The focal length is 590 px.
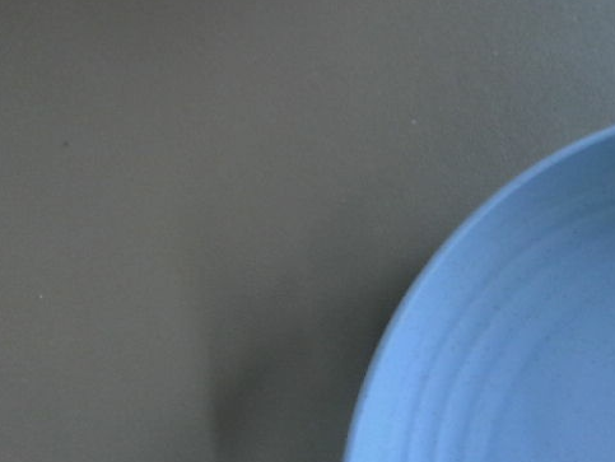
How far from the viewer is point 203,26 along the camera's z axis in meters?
0.187

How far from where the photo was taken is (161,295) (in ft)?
0.587

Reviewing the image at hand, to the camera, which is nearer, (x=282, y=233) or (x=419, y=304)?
(x=419, y=304)

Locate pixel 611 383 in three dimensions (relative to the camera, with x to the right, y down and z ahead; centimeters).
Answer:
(9.1, 4.6, 18.0)

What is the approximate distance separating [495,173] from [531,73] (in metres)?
0.036

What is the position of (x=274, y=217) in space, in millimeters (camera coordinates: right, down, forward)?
(-10, -4, 183)

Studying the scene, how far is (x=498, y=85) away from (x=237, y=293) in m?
0.107

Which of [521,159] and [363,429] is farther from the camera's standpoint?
[521,159]

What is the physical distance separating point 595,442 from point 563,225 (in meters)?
0.065

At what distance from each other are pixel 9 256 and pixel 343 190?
0.103 meters

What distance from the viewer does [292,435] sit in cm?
17.8

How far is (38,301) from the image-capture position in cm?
17.7

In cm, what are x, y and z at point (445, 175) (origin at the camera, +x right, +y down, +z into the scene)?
(4.4, -1.8, 18.8)

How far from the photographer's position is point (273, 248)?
0.182 metres

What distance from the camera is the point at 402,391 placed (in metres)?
0.163

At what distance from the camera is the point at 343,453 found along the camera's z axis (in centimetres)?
17.8

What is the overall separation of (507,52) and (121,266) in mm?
141

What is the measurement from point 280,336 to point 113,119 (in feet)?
0.279

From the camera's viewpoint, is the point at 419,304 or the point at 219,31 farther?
the point at 219,31

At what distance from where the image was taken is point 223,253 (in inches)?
7.14

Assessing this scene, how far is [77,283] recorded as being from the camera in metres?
0.178
